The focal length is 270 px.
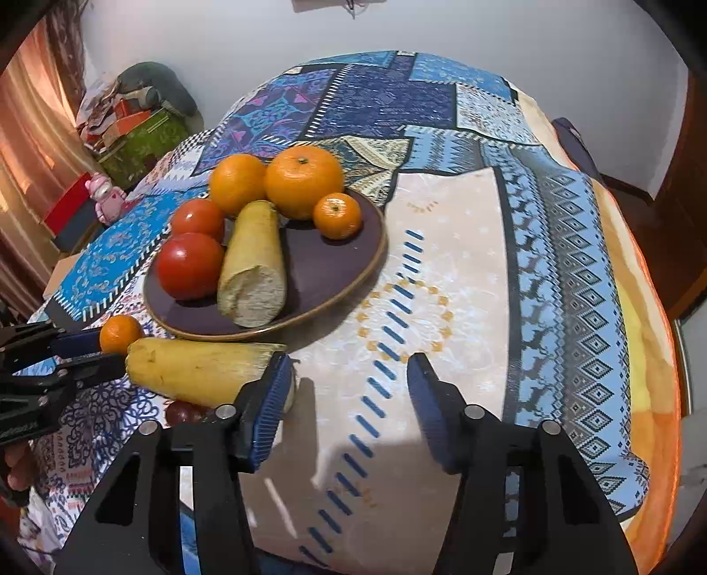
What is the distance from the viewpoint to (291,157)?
198mm

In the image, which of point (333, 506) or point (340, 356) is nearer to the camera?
point (333, 506)

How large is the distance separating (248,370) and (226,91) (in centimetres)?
161.0

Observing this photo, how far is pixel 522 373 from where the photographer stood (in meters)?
0.112

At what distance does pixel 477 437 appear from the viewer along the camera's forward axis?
0.063m

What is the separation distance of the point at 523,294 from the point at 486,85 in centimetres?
43.9

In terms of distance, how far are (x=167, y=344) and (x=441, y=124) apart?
0.380 m

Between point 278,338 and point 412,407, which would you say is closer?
point 412,407

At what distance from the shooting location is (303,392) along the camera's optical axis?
135 millimetres

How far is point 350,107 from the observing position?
0.354 m

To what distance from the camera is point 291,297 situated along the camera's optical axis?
16.4 cm

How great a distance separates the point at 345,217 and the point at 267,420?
0.144m

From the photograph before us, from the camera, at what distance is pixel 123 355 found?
0.429 ft

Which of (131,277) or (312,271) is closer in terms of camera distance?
(312,271)

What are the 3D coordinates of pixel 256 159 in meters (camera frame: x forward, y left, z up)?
(0.214, 0.080, 0.119)

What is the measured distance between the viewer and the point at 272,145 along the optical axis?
1.110 feet

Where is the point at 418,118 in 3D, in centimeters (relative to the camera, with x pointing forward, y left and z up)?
(31.1, -10.0, 23.9)

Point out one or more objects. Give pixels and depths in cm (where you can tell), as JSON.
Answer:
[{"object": "patchwork cloth", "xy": [464, 274], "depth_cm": 15.5}, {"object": "pink toy", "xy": [106, 197]}]
